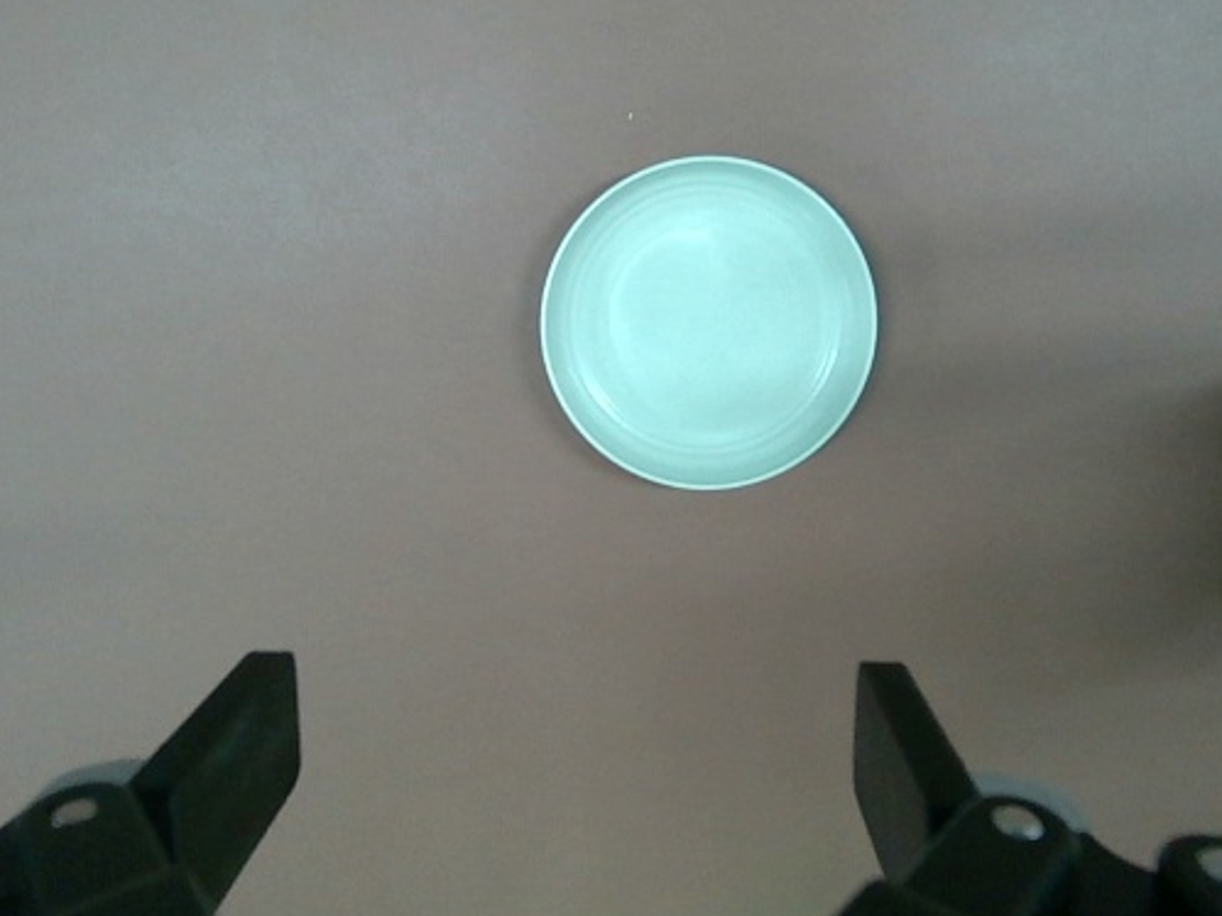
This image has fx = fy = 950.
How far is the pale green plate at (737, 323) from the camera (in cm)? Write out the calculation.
True size ≈ 18.5 cm
Endpoints: (542, 323), (875, 323)
Size in pixels = 875 - 542 = 333 px
Distance = focal length * true size / size in pixels = 950 * 18.5 / 333 = 52.8 cm
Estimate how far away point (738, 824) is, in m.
0.586
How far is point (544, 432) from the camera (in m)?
0.558
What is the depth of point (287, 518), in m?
0.567
